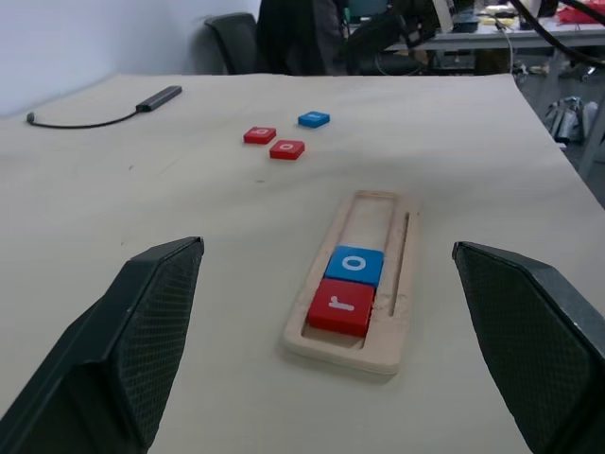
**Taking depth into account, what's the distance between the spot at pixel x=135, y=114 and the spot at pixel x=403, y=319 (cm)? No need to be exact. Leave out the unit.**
53

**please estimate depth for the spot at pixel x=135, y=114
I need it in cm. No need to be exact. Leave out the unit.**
56

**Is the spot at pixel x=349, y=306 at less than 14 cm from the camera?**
No

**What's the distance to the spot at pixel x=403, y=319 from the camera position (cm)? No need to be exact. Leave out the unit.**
18

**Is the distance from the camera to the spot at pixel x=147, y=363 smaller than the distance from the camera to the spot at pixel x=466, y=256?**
Yes

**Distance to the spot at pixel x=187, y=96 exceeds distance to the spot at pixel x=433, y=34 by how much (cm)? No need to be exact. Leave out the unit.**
34

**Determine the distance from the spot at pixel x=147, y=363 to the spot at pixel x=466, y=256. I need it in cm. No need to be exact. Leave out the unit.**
8

